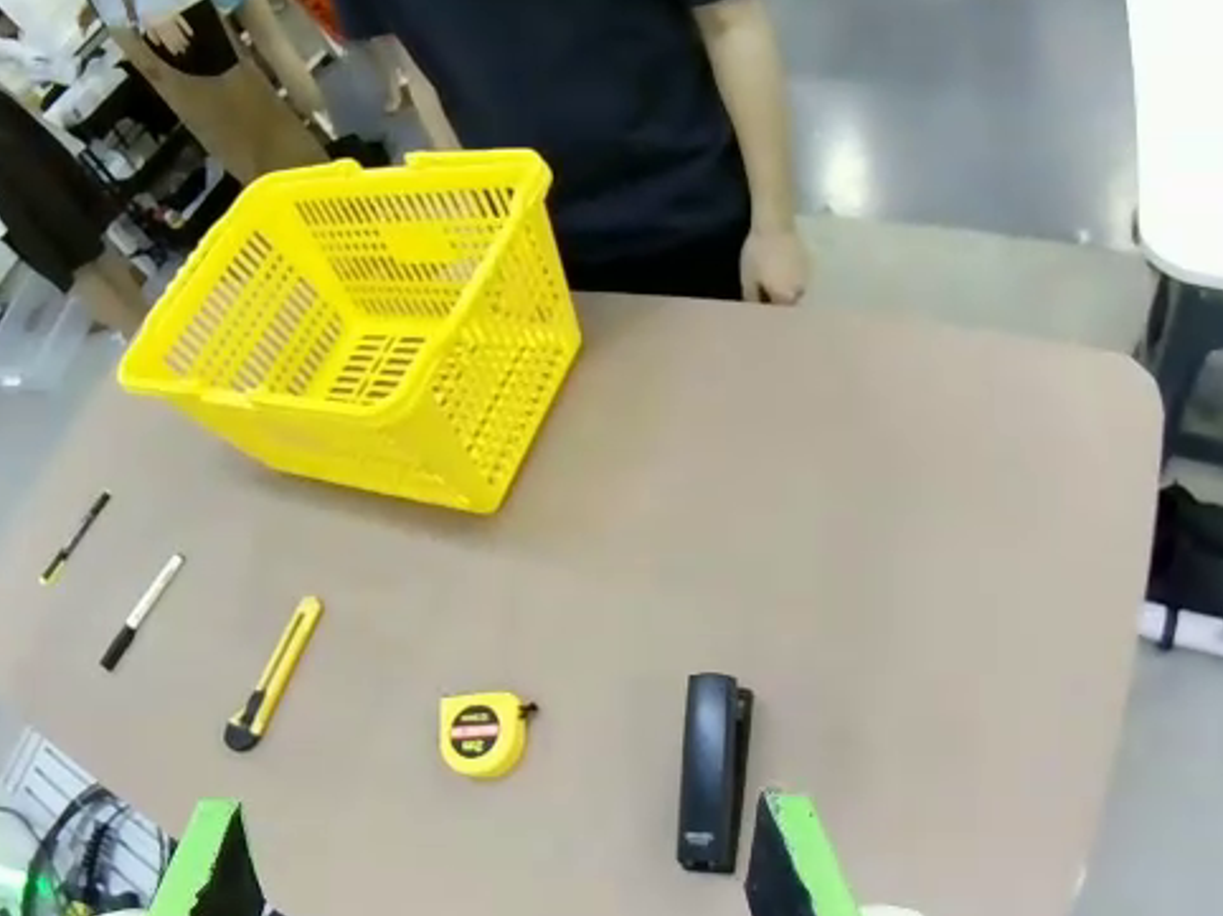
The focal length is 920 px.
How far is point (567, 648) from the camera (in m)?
0.65
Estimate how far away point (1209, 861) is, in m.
1.02
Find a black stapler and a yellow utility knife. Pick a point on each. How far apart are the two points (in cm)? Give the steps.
Black stapler: at (714, 704), depth ≈ 52.3 cm
Yellow utility knife: at (247, 726), depth ≈ 72.7 cm
Difference across the image ≈ 33.5 cm
Depth difference = 72.7 − 52.3 = 20.4 cm
Straight-line distance = √(difference across the image² + depth difference²) = √(33.5² + 20.4²) = 39.2 cm
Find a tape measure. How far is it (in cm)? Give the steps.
Position in the image: (483, 726)
Edge pixels: (488, 693), (488, 777)
Apparent size = 777 − 693 = 84 px
Physical size ≈ 5.9 cm
Distance from the camera = focal length × physical size / apparent size = 920 × 5.9 / 84 = 64.6 cm
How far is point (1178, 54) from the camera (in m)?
0.67
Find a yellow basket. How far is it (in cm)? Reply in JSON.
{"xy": [371, 323], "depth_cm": 92.3}
